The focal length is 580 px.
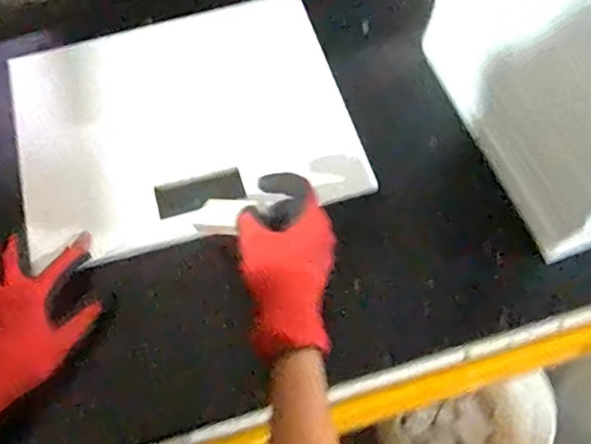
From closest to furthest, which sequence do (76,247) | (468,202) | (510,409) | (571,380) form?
1. (76,247)
2. (468,202)
3. (510,409)
4. (571,380)

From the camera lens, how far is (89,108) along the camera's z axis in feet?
2.219

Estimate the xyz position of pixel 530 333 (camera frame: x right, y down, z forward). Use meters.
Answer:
(0.242, 0.115, 0.608)

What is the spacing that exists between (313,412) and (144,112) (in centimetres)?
41.3

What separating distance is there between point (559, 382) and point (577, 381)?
1.65 inches

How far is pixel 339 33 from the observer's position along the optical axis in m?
0.771

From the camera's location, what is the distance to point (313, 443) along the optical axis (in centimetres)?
43.6

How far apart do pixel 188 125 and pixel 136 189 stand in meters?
0.103

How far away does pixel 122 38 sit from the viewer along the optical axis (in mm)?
717

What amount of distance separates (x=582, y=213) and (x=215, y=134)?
1.285 feet

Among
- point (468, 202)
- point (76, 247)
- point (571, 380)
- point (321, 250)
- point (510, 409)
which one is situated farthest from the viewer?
point (571, 380)

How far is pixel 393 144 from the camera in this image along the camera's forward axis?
28.15 inches

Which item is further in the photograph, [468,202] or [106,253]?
[468,202]

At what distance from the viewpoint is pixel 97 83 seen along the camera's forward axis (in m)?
0.691

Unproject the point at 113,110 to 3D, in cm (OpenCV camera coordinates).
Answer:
(-21.7, -13.3, 68.0)

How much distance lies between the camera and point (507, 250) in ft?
2.079

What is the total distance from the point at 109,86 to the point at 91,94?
0.078 feet

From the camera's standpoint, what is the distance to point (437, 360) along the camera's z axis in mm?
600

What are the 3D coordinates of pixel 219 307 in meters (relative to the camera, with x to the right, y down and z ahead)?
(-0.081, 0.089, 0.607)

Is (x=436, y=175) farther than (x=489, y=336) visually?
Yes

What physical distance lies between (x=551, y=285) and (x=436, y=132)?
21.7 centimetres

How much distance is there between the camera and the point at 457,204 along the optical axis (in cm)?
67.3

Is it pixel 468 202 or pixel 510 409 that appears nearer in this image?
pixel 468 202
